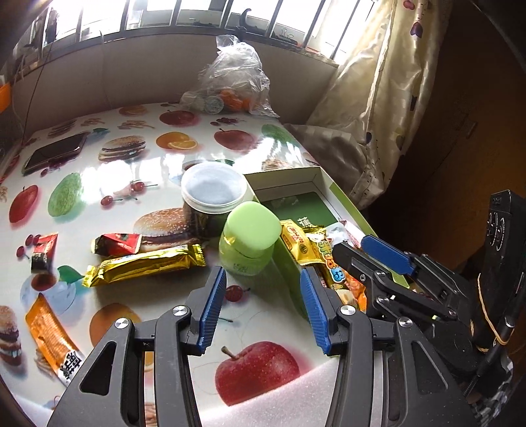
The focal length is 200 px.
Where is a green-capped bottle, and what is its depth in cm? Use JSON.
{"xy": [250, 243], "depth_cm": 16.8}
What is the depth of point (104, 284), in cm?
15.6
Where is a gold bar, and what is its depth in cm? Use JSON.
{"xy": [144, 266], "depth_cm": 16.8}
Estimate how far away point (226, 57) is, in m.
0.330
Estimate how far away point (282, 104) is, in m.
0.628
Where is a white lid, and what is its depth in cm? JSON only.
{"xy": [213, 194], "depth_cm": 19.4}
